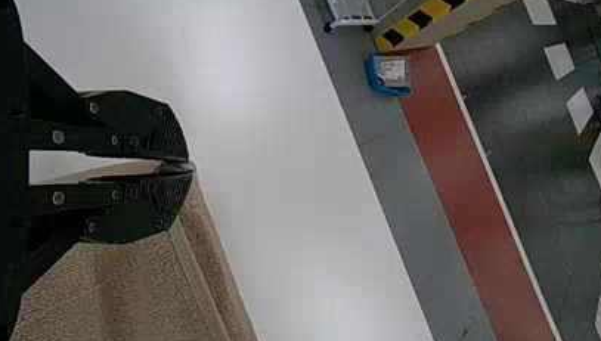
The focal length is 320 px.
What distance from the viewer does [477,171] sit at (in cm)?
248.4

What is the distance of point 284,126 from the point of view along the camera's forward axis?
34.4cm

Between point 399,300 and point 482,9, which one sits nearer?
point 399,300

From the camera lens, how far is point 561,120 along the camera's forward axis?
4562 mm

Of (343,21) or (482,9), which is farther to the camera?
(482,9)

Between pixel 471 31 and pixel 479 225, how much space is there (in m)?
2.074

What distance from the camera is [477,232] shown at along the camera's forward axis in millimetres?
2245

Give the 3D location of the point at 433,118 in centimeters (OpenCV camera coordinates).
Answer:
(93.5, -36.4, 224.9)

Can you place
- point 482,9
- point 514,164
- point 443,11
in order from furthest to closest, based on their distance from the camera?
point 514,164
point 482,9
point 443,11

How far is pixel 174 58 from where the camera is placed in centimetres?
28.7

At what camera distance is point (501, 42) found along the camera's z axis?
3755mm

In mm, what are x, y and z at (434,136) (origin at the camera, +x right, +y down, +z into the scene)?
(923, -234, 2199)

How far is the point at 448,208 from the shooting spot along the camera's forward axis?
6.798ft

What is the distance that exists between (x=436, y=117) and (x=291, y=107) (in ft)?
7.180

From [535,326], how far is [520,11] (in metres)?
4.459

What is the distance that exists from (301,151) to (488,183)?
2652mm

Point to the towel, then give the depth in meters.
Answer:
[132,285], 0.214 meters

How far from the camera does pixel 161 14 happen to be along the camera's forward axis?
0.948 ft
